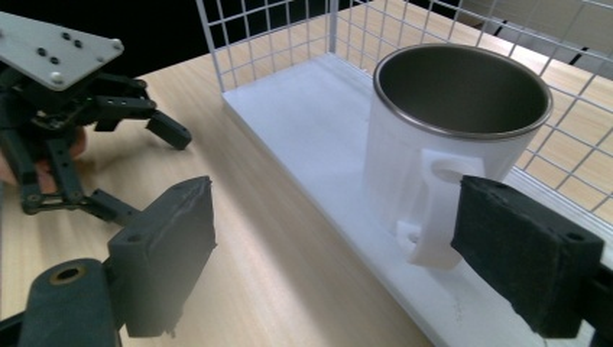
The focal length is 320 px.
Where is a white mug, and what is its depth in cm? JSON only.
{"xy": [460, 112], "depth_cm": 20.8}
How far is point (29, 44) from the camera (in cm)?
18.3
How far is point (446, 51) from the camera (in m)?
0.193
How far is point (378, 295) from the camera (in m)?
0.207
